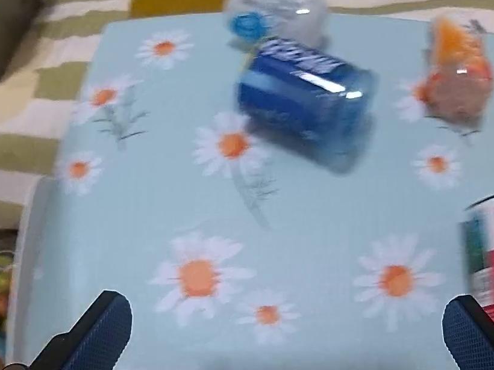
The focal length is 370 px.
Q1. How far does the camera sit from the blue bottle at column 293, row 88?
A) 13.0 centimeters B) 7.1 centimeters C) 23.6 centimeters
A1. C) 23.6 centimeters

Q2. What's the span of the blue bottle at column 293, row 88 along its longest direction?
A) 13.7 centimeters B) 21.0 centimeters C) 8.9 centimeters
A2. C) 8.9 centimeters

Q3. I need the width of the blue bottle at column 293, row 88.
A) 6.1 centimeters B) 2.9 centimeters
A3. A) 6.1 centimeters

